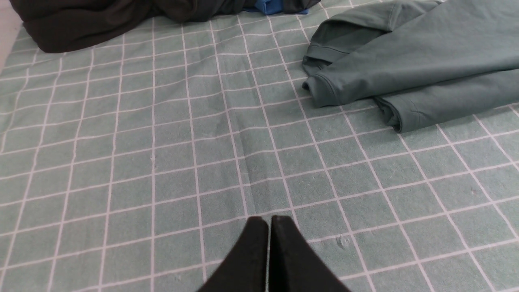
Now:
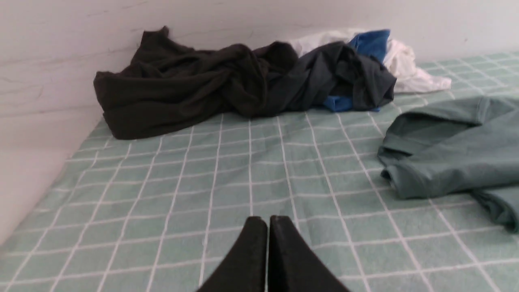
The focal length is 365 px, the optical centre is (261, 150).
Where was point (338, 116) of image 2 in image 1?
[269, 20]
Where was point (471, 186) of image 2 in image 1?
[373, 94]
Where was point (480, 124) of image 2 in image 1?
[390, 31]
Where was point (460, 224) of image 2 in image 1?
[360, 128]
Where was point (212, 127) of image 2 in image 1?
[144, 35]
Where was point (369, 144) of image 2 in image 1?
[296, 52]
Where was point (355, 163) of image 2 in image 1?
[283, 73]
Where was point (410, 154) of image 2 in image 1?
[330, 62]
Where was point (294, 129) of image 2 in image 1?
[227, 37]
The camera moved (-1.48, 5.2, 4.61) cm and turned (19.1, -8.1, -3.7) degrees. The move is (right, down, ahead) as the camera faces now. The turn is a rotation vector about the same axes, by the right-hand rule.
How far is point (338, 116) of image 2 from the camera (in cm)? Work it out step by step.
Same point in image 1: (269, 20)
Lens distortion: small
Corrected for the turn = (269, 20) rotated by (-19.1, 8.1, 3.7) degrees = (324, 148)
Parallax in y = 148 − 116 = 32 px
Pixels from centre = 148 − 150 = -2 px
Depth = (focal length × move down − pixels from centre × move ahead) ÷ parallax = (365 × 5.2 − (-2) × 4.61) ÷ 32 = (1898 − (-9.22)) ÷ 32 = 1907.22 ÷ 32 = 59.6 cm
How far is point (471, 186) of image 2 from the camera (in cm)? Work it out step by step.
Same point in image 1: (373, 94)
Lens distortion: small
Corrected for the turn = (373, 94) rotated by (-19.1, 8.1, 3.7) degrees = (434, 227)
Parallax in y = 227 − 186 = 41 px
Pixels from centre = 227 − 150 = 77 px
Depth = (focal length × move down − pixels from centre × move ahead) ÷ parallax = (365 × 5.2 − 77 × 4.61) ÷ 41 = (1898 − 354.97) ÷ 41 = 1543.03 ÷ 41 = 37.6 cm
